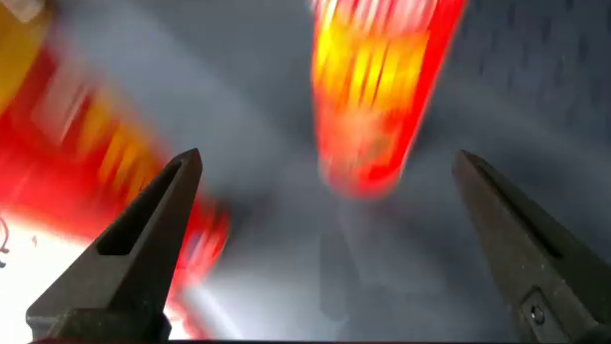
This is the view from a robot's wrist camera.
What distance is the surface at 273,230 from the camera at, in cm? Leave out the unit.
24.0
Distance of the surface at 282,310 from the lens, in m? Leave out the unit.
0.214
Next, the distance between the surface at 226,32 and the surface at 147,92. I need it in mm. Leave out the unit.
103
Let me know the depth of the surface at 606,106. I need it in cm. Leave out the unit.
24.4
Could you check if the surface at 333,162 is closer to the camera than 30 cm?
Yes.
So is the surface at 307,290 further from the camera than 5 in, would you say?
Yes.
